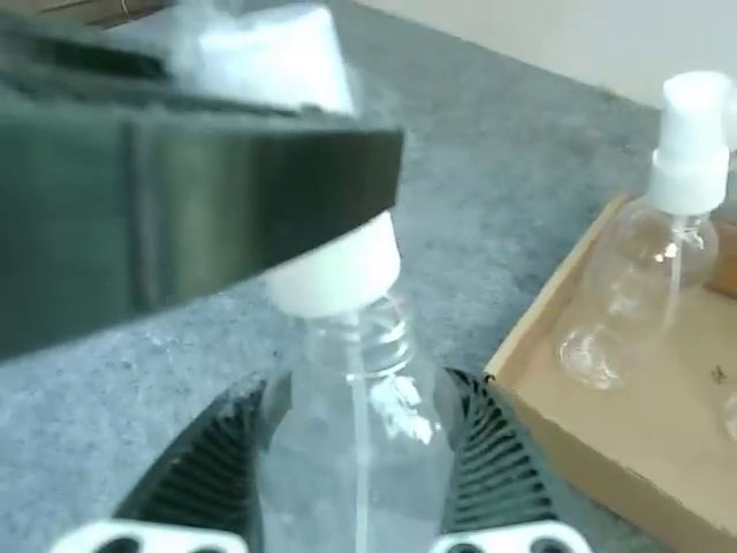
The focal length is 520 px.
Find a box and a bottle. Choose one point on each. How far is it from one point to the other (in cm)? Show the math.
Box: pixel (646, 448), depth ≈ 22.8 cm
Bottle: pixel (362, 419), depth ≈ 10.0 cm
Gap across the image ≈ 12.9 cm
Depth gap = 22.8 - 10.0 = 12.8 cm
Straight-line distance = sqrt(gap across the image^2 + depth gap^2) = sqrt(12.9^2 + 12.8^2) = 18.2 cm
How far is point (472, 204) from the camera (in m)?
0.345
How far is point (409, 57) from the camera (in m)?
0.493
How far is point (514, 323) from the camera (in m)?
0.277
